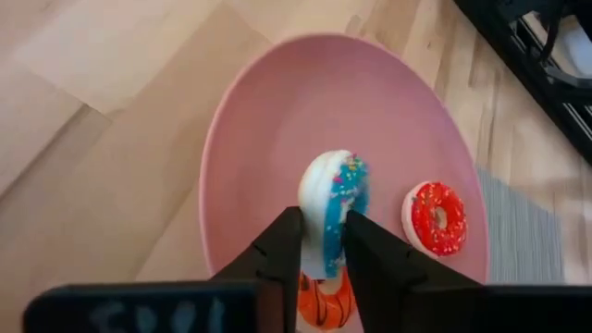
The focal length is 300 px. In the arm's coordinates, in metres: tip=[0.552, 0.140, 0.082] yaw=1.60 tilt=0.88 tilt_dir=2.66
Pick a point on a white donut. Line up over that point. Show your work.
White donut: at (333, 205)
Going straight down, the gripper lands at: (265, 240)
Gap right in the image ≈ -0.005 m, ignoring height (the point only appears right of the landing spot because of the viewpoint)
Gap up in the image ≈ 0.003 m
Image right, in the arm's axes = (cos(yaw), sin(yaw)) = (cos(1.60), sin(1.60)) = (-0.029, 1.000)
Image up, in the arm's axes = (-sin(yaw), cos(yaw)) = (-1.000, -0.029)
Move = gap right · image right + gap up · image up = -0.005 · (-0.029, 1.000) + 0.003 · (-1.000, -0.029) = (-0.003, -0.005) m
Target = tip + move = (0.552, 0.140) + (-0.003, -0.005) = (0.549, 0.135) m
Length of the move = √((-0.003)² + (-0.005)²) = 0.006 m
Lined up before the move (within 0.02 m)? 0.006 < 0.02, so yes
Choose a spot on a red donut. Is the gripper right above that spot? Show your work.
Red donut: at (436, 218)
Going straight down, the gripper lands at: (265, 240)
Gap right in the image ≈ 0.109 m
Gap up in the image ≈ 0.020 m
Image right, in the arm's axes = (cos(yaw), sin(yaw)) = (cos(1.60), sin(1.60)) = (-0.029, 1.000)
Image up, in the arm's axes = (-sin(yaw), cos(yaw)) = (-1.000, -0.029)
Move = gap right · image right + gap up · image up = 0.109 · (-0.029, 1.000) + 0.020 · (-1.000, -0.029) = (-0.023, 0.108) m
Target = tip + move = (0.552, 0.140) + (-0.023, 0.108) = (0.529, 0.248) m
Length of the move = √((-0.023)² + 0.108²) = 0.110 m
Lined up (within 0.02 m)? 0.110 ≥ 0.02, so no
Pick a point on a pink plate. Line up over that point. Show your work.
Pink plate: at (268, 139)
Going straight down, the gripper lands at: (265, 240)
Gap right in the image ≈ -0.008 m
Gap up in the image ≈ 0.049 m
Image right, in the arm's axes = (cos(yaw), sin(yaw)) = (cos(1.60), sin(1.60)) = (-0.029, 1.000)
Image up, in the arm's axes = (-sin(yaw), cos(yaw)) = (-1.000, -0.029)
Move = gap right · image right + gap up · image up = -0.008 · (-0.029, 1.000) + 0.049 · (-1.000, -0.029) = (-0.049, -0.009) m
Target = tip + move = (0.552, 0.140) + (-0.049, -0.009) = (0.503, 0.131) m
Length of the move = √((-0.049)² + (-0.009)²) = 0.050 m
Lined up before the move (within 0.02 m)? 0.050 ≥ 0.02, so no
